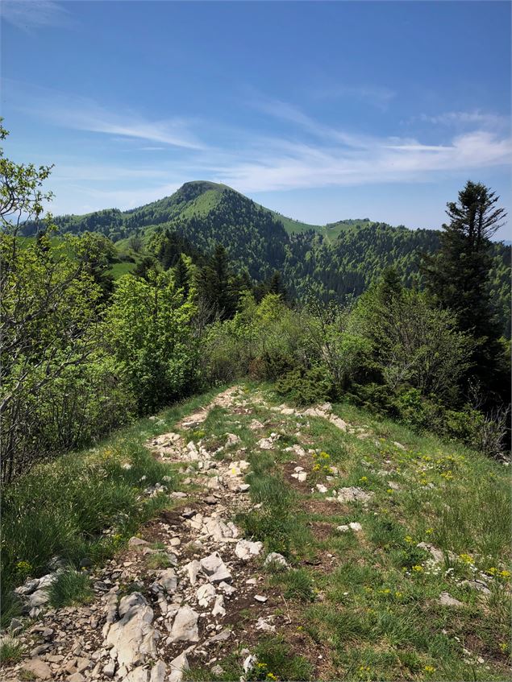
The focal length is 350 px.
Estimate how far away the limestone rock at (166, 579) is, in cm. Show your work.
Edge pixels: (169, 568), (169, 593)
True size ≈ 36.0 cm
Size in pixels = 593 - 568 = 25 px
Depth = focal length * true size / size in pixels = 350 * 36.0 / 25 = 504.0 cm
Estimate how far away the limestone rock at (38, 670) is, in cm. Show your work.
Edge pixels: (26, 661), (51, 678)
True size ≈ 31.1 cm
Size in pixels = sqrt((51 - 26)^2 + (678 - 661)^2) = 30 px
Depth = focal length * true size / size in pixels = 350 * 31.1 / 30 = 362.8 cm
